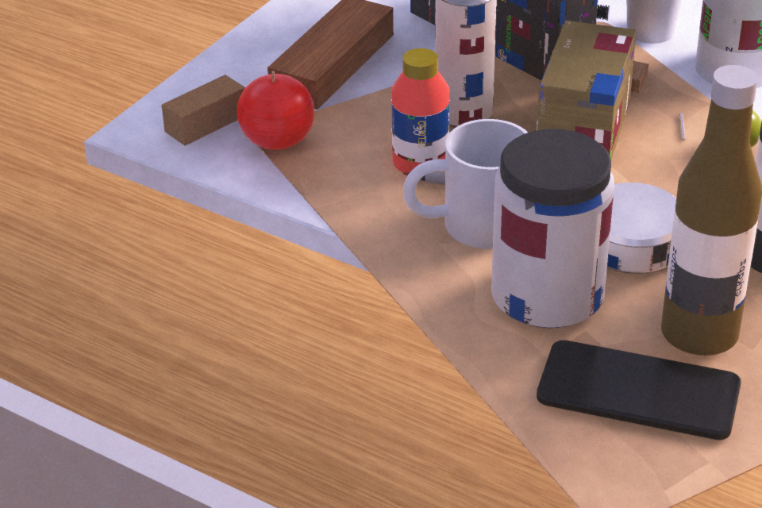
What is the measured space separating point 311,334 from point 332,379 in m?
0.09

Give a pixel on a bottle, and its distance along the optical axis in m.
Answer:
(419,111), 1.386 m

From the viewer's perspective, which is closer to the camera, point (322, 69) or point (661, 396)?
point (661, 396)

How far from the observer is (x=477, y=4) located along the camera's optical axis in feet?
4.60

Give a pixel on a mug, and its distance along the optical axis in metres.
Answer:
(467,179), 1.310 metres

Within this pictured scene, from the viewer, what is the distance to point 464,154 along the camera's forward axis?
136.4 centimetres

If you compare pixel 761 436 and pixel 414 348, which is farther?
pixel 414 348

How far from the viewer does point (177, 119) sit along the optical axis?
1.46 metres

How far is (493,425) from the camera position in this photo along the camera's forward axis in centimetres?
205.0

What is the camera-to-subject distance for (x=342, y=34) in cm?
155.9

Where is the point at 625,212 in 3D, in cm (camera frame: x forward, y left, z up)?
(132.5, -19.9, 3.4)

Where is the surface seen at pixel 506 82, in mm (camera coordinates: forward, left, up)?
(1543, -118, 162)

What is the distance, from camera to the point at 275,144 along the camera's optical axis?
143.7cm

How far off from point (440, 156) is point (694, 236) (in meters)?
0.31

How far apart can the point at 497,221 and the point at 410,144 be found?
19.6cm

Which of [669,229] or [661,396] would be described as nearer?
[661,396]

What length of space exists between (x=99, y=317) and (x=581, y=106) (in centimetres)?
101.9

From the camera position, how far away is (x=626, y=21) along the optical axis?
1.63 metres

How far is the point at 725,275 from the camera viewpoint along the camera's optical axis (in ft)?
3.91
